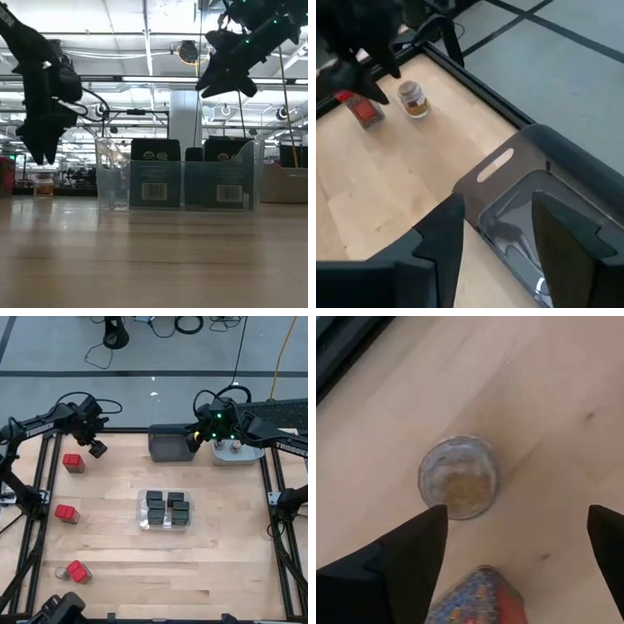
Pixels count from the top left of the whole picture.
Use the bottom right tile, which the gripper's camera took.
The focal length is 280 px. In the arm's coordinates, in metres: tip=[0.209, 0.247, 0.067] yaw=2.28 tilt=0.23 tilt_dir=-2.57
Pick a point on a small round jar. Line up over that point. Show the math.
Small round jar: pixel (458, 476)
Going straight down, the gripper lands at: (504, 489)
Offset right in the picture ≈ -0.024 m
Offset up in the picture ≈ 0.017 m
Picture right, in the arm's axes = (cos(yaw), sin(yaw)) = (cos(2.28), sin(2.28)) = (-0.651, 0.759)
Picture up, in the arm's axes = (-sin(yaw), cos(yaw)) = (-0.759, -0.651)
Move = offset right × picture right + offset up × picture up = -0.024 × (-0.651, 0.759) + 0.017 × (-0.759, -0.651) = (0.003, -0.029) m
Goal = tip + move = (0.209, 0.247) + (0.003, -0.029) = (0.212, 0.218) m
Length of the move = √(0.003² + (-0.029)²) = 0.029 m
Lined up already (within 0.02 m)? 0.029 ≥ 0.02, so no
